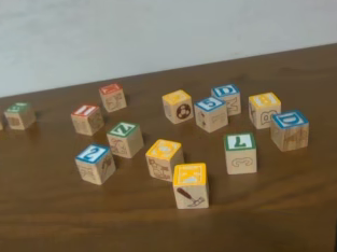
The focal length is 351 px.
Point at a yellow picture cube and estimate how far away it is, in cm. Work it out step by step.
Pixel: (189, 183)
Endpoints: (191, 163), (191, 208)
Size in the image = 208 − 163 = 45 px
Physical size ≈ 4.2 cm
Depth = focal length × physical size / size in the image = 351 × 4.2 / 45 = 32.8 cm
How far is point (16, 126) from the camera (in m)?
0.53
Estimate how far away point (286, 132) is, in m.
0.36
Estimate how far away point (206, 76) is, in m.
0.57
